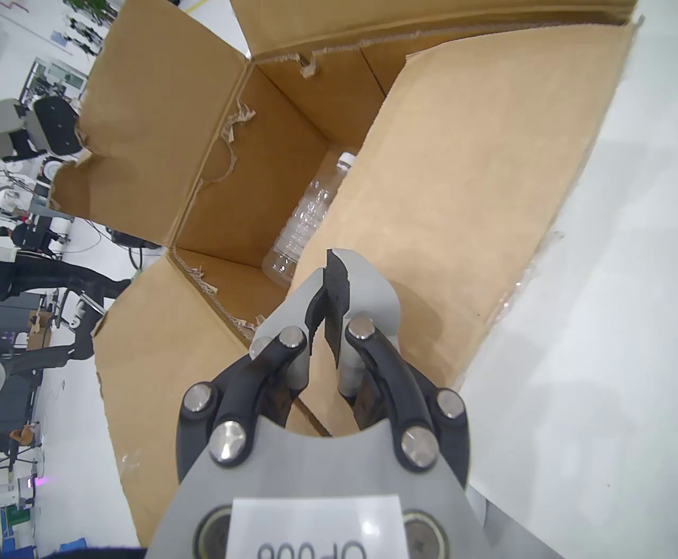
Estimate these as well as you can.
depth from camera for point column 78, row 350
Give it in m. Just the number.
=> 1.292
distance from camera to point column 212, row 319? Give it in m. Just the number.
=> 0.209
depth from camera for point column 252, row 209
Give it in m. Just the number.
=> 0.330
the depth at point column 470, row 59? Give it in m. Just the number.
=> 0.123
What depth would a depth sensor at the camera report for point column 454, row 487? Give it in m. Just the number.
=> 0.052
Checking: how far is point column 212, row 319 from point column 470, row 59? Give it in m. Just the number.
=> 0.242
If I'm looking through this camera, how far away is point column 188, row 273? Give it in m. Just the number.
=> 0.256
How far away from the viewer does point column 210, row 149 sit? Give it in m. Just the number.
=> 0.277
